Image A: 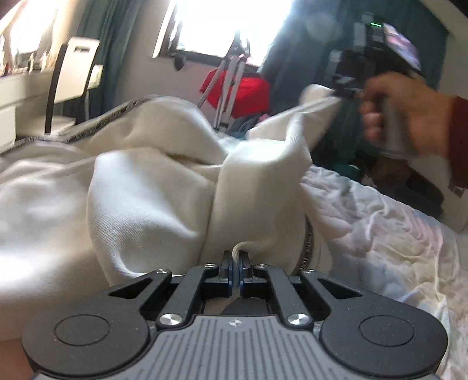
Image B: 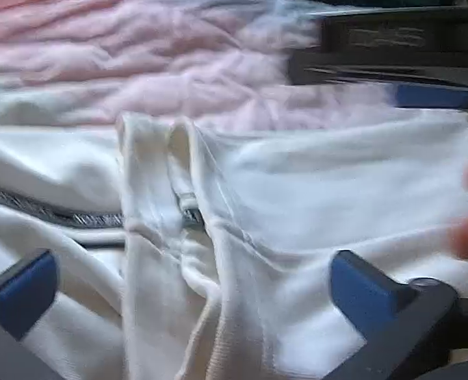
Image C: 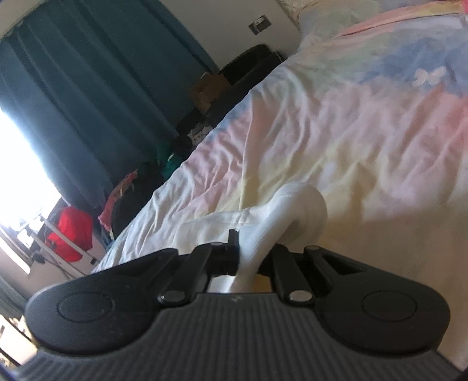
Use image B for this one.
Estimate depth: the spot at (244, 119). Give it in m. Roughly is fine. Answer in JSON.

{"estimate_m": 0.41}

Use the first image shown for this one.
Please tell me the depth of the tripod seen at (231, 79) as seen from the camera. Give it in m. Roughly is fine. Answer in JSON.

{"estimate_m": 0.90}

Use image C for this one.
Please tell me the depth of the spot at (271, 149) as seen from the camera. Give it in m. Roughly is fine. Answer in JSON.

{"estimate_m": 0.36}

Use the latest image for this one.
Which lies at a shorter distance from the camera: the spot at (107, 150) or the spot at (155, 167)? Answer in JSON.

{"estimate": "spot at (155, 167)"}

